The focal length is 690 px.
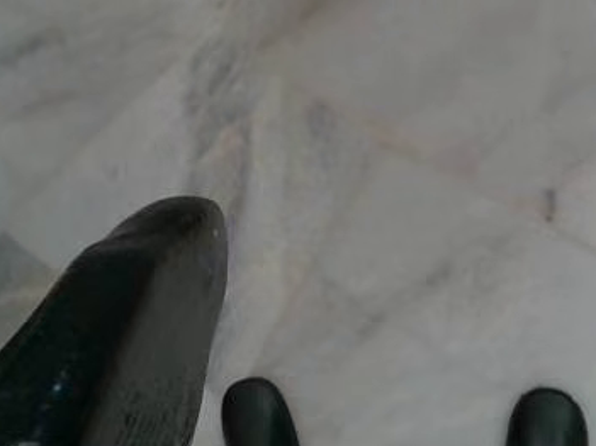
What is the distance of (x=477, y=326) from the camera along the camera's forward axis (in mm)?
646

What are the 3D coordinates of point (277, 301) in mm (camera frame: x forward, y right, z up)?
(714, -19, -80)

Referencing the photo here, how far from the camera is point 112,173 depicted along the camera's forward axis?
2.650 feet

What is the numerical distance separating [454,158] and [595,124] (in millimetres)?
141

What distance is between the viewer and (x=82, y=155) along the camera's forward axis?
0.829m

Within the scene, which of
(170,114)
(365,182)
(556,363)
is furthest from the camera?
(170,114)

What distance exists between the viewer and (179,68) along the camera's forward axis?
80.5 cm

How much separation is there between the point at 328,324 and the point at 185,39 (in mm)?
372

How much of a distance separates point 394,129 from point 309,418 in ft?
0.978

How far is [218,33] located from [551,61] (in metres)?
0.373

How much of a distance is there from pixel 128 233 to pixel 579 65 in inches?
26.17

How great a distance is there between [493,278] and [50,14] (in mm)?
634

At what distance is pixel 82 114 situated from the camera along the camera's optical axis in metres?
0.841

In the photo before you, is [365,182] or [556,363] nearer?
[556,363]

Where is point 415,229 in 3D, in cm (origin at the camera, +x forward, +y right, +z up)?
(68.0, 11.7, -0.8)

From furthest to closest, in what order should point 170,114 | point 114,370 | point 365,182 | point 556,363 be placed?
point 170,114 → point 365,182 → point 556,363 → point 114,370

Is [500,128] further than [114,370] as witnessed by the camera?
Yes

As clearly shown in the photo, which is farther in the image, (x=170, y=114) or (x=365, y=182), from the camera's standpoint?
(x=170, y=114)

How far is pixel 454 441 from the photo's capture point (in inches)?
25.10

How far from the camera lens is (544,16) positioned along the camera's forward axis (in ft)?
2.225

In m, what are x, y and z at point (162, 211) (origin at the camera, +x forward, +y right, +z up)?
(0.094, -0.018, 0.002)

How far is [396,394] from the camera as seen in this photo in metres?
0.661

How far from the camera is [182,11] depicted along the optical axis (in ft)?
2.697
